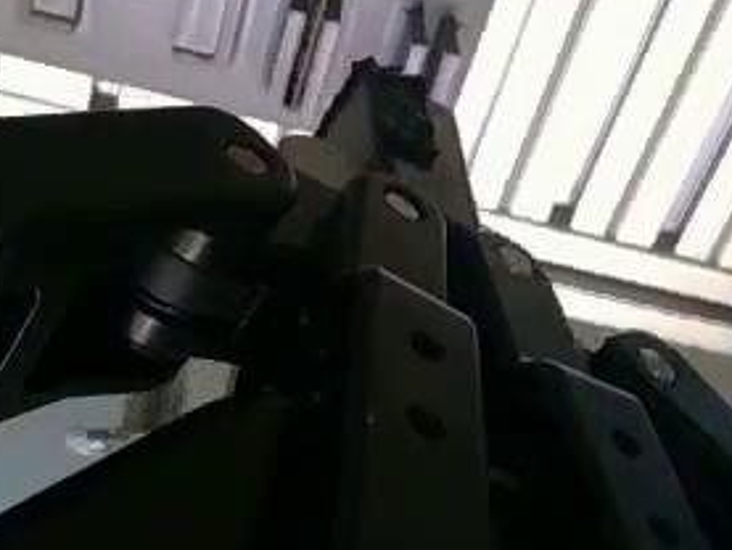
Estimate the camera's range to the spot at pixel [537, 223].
36.4 cm

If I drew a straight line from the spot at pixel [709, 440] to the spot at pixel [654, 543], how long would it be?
2.9 cm

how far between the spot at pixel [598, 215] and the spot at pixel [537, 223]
2.1 cm

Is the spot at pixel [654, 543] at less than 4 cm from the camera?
no

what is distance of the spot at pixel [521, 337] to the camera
10.8 cm

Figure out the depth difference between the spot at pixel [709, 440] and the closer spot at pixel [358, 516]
3.5 cm

